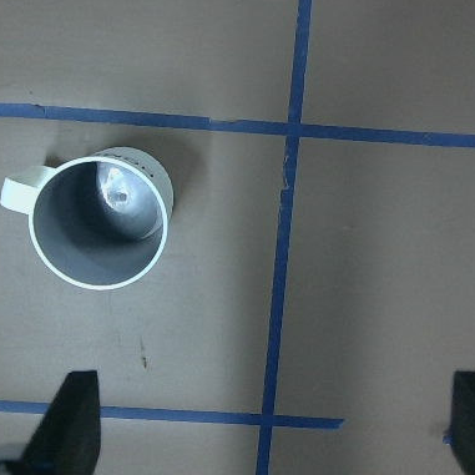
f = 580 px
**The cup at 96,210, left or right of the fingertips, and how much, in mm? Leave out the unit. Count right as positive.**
-114

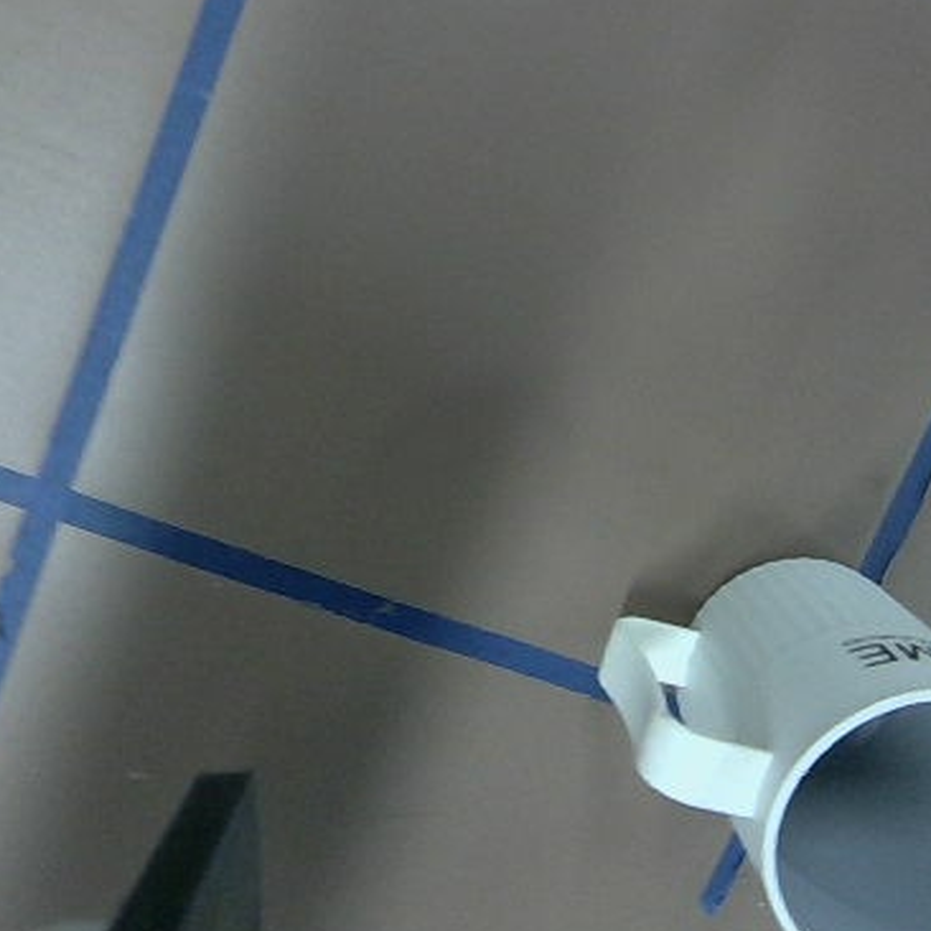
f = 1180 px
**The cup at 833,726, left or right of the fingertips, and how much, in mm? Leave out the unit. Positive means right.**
61

